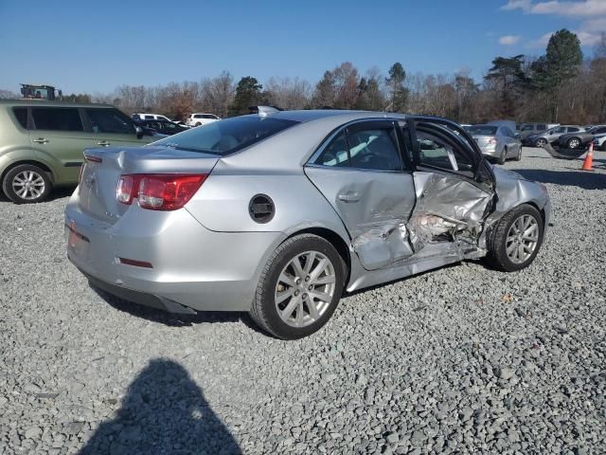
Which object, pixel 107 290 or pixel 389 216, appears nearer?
pixel 107 290

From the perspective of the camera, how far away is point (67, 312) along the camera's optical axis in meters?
3.91

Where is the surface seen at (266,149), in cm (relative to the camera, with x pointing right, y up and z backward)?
(-24, 52, -336)

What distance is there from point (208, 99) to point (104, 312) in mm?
63880

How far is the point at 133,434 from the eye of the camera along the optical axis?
8.24 ft

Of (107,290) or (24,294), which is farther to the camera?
(24,294)

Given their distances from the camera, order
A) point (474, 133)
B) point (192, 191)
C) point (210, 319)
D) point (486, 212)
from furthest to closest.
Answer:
point (474, 133)
point (486, 212)
point (210, 319)
point (192, 191)

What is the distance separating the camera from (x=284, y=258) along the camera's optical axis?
3246 millimetres

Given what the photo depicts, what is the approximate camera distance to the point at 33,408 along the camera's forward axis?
2.71 metres

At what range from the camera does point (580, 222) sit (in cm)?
740

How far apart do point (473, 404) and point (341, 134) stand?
2.04 metres

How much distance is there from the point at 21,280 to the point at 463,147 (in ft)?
14.0

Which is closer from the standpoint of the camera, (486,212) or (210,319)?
(210,319)

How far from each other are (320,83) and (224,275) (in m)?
66.9

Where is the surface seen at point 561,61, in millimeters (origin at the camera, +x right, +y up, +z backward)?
(32708, 21065, -64000)

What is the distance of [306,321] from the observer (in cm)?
351

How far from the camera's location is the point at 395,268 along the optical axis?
3975 millimetres

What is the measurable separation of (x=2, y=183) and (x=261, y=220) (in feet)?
22.3

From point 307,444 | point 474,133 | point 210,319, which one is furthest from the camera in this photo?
point 474,133

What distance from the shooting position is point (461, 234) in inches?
187

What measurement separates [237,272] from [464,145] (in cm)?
274

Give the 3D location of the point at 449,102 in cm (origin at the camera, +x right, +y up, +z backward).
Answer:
(2005, 1706, -6919)

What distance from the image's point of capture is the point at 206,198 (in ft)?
9.77
